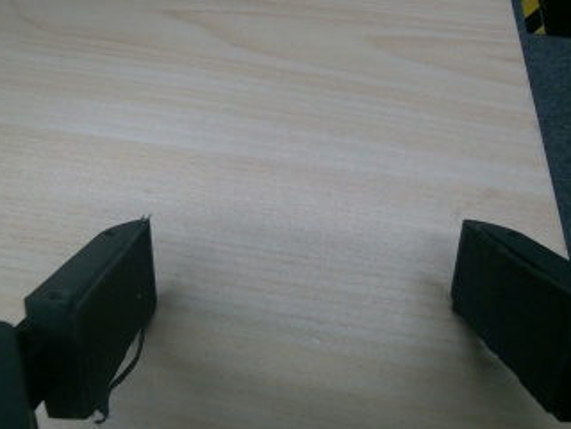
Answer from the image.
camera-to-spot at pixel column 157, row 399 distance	0.09 metres
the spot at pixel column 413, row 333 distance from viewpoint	0.10 metres
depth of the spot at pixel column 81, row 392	0.06 metres
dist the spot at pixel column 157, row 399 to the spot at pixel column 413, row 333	0.07 metres
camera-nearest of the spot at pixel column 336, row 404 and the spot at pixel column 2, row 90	The spot at pixel column 336, row 404
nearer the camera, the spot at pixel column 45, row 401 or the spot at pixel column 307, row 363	The spot at pixel column 45, row 401
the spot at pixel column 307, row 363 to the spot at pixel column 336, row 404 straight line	0.01 metres
